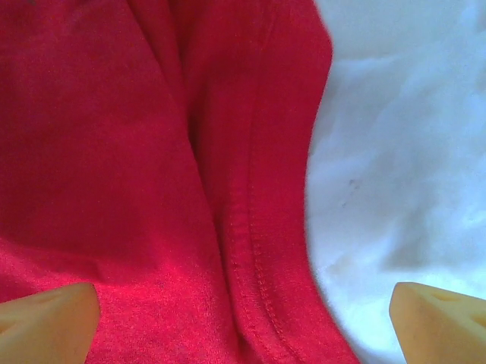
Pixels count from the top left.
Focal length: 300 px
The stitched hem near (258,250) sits 0.10 m from the camera.
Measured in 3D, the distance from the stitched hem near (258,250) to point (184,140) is 0.05 m.
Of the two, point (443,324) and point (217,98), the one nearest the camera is point (443,324).
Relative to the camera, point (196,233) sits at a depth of 0.10 m.
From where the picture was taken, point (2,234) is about 0.10 m away.
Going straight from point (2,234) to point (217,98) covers 0.08 m.
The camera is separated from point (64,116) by 0.09 m.
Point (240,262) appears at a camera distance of 0.10 m.
